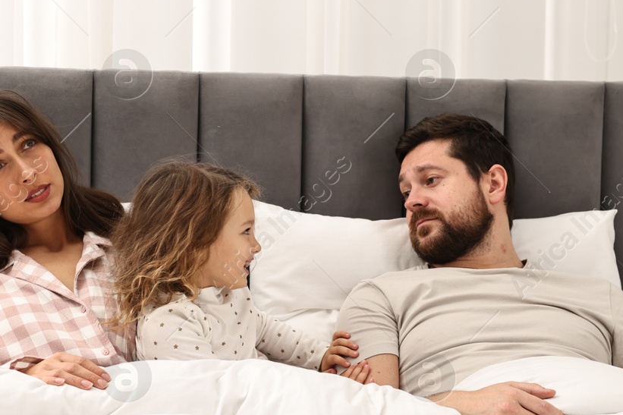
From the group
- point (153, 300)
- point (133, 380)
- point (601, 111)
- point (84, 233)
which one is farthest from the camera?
point (601, 111)

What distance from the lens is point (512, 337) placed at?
4.87ft

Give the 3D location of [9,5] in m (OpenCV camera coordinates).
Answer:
(-0.70, -0.47, 1.91)

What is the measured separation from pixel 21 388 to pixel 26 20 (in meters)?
1.16

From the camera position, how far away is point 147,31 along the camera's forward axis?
1.94 metres

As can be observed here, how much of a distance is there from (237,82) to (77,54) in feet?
1.39

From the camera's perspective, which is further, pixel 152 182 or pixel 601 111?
pixel 601 111

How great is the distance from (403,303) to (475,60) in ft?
2.65

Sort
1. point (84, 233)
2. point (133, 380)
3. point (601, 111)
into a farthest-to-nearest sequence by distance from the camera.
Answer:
point (601, 111) → point (84, 233) → point (133, 380)

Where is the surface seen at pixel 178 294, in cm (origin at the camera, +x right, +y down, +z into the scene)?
(-21, 14, 131)

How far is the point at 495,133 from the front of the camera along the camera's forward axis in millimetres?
1759

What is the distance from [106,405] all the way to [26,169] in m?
0.56

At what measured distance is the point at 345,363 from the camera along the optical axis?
4.73 ft

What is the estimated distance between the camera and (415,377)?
1.47 m

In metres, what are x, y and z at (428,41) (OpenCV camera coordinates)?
(0.29, -0.41, 2.06)

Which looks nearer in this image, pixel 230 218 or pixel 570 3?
pixel 230 218

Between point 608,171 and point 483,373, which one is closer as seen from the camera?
point 483,373

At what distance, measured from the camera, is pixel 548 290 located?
1587mm

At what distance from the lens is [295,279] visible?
5.33 feet

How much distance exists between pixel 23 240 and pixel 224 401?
63cm

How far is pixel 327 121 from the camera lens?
1788 millimetres

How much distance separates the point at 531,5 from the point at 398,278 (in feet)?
2.99

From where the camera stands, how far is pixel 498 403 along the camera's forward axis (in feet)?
3.85
